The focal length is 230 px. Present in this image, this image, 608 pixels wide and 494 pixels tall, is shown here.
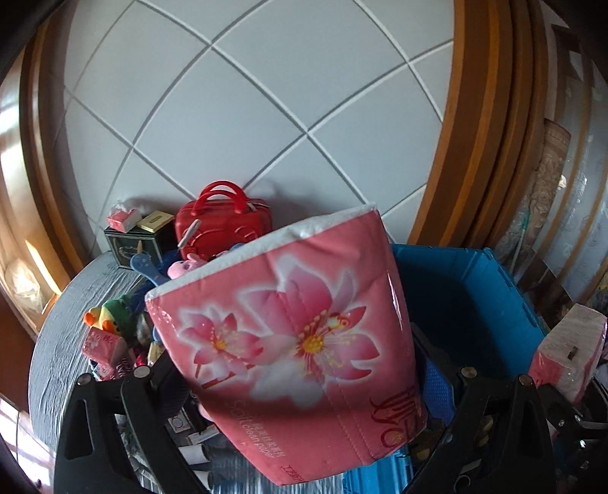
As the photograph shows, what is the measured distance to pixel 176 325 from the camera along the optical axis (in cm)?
7.1

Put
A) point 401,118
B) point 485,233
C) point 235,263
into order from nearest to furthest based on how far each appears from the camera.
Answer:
point 235,263
point 401,118
point 485,233

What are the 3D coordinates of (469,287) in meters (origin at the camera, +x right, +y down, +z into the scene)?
(0.451, 0.082, 0.514)

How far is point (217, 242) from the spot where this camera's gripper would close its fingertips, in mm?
577

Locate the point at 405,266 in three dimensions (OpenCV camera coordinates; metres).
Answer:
(0.226, 0.019, 0.486)

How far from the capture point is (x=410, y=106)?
593 millimetres

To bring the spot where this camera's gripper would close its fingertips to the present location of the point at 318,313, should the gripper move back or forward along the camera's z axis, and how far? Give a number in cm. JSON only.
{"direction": "back", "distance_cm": 5.7}

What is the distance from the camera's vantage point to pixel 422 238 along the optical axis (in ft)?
2.65

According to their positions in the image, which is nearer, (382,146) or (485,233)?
(382,146)

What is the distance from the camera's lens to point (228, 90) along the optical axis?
53.3 centimetres

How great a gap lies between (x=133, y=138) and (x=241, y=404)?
875mm

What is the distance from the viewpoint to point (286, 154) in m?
0.69

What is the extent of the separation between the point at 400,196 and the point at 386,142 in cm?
22.1

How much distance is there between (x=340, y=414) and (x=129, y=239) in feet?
2.75

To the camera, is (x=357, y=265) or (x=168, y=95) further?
(x=168, y=95)

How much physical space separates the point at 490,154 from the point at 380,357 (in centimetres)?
85.0

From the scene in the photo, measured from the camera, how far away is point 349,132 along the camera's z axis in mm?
656

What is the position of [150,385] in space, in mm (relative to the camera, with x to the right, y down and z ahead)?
(-56, 47, 62)

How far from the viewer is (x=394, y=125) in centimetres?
64.1

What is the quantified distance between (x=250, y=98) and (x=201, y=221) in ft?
1.29

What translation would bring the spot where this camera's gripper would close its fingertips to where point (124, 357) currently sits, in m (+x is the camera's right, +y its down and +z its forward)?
(-0.450, 0.217, 0.287)

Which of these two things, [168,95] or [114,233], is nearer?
[168,95]

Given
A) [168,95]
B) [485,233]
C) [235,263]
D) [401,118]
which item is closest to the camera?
[235,263]

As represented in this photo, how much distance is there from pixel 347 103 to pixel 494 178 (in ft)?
2.01

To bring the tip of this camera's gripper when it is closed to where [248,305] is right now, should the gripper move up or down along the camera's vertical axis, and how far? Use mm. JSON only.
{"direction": "up", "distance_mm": 20}

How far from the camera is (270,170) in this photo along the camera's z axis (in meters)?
0.72

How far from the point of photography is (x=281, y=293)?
73 mm
